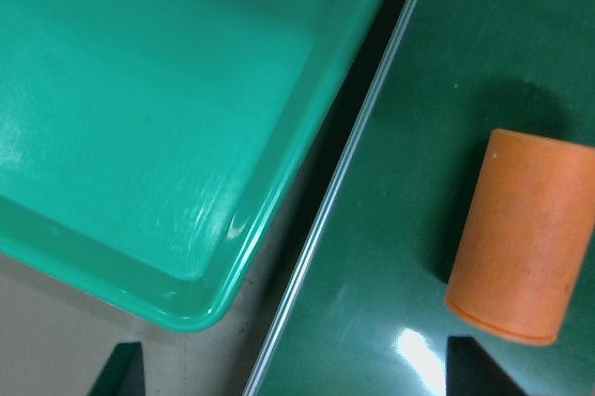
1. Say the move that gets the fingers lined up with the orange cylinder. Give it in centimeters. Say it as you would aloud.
right by nine centimetres, up by three centimetres
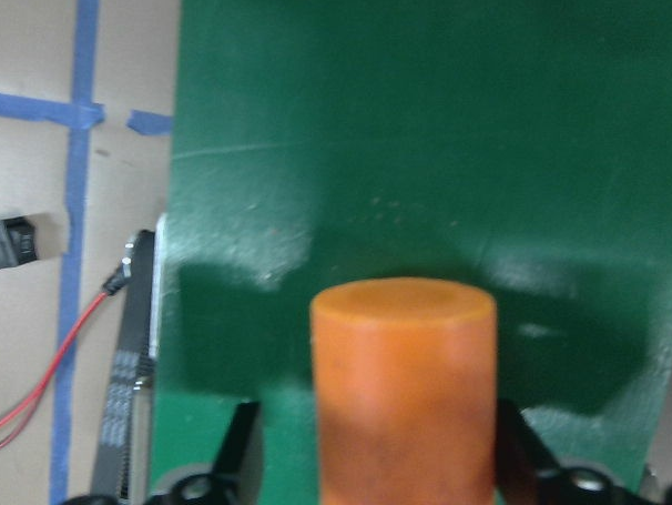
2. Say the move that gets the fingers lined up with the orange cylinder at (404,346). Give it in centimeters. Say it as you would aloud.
right by zero centimetres, up by four centimetres
